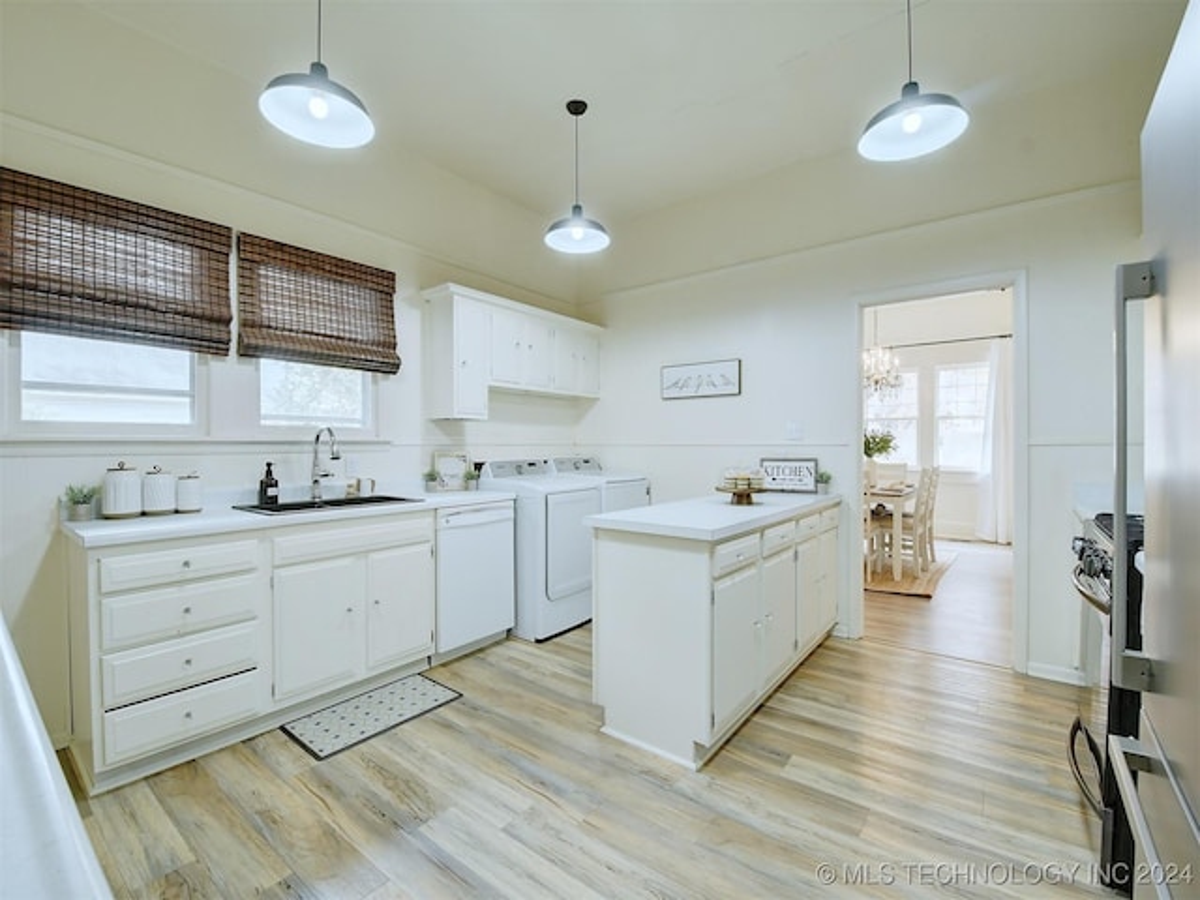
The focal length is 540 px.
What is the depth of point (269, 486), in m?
2.82
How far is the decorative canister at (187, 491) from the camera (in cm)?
250.4
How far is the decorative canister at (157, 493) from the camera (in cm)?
241.3
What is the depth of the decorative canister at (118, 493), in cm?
231.2
